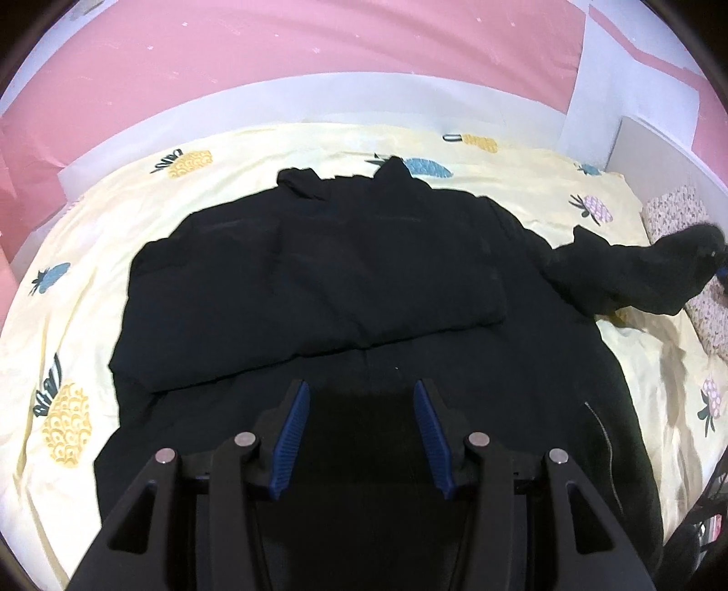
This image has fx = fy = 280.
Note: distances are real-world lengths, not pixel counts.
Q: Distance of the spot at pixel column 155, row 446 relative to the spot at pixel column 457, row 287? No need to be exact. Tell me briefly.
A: I'd say 0.27 metres.
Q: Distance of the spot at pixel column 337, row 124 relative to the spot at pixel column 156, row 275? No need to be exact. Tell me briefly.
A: I'd say 0.56 metres.
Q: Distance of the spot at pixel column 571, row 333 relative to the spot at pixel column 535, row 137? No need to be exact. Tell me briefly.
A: I'd say 0.77 metres.
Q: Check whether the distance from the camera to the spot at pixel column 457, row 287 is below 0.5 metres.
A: yes
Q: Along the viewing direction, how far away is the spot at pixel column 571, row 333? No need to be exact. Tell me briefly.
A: I'd say 0.23 metres.
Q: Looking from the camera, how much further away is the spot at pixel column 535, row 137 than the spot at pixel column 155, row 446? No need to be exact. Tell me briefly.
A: That's about 0.48 metres.
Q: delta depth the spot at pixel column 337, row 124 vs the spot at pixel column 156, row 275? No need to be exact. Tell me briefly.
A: Roughly 0.33 metres farther from the camera.
